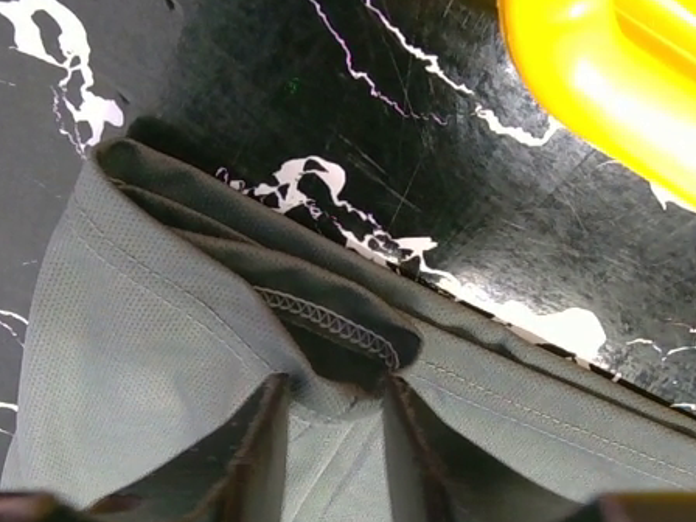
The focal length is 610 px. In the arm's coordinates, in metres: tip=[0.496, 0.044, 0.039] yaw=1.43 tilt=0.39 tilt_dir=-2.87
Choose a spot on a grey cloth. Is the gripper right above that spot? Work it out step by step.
Grey cloth: pixel (182, 294)
Where the gripper would land: (336, 383)
Error right in the image ≈ -0.040 m
Error up in the image ≈ 0.020 m
Image right, in the arm's axes = (cos(yaw), sin(yaw)) = (cos(1.43), sin(1.43)) = (0.140, 0.990)
Image up, in the arm's axes = (-sin(yaw), cos(yaw)) = (-0.990, 0.140)
Move = error right × image right + error up × image up = -0.040 × (0.140, 0.990) + 0.020 × (-0.990, 0.140) = (-0.025, -0.037) m
Target = tip + move = (0.496, 0.044) + (-0.025, -0.037) = (0.471, 0.007) m
Length of the move = √((-0.025)² + (-0.037)²) = 0.045 m
Lined up (within 0.02 m)? 0.045 ≥ 0.02, so no
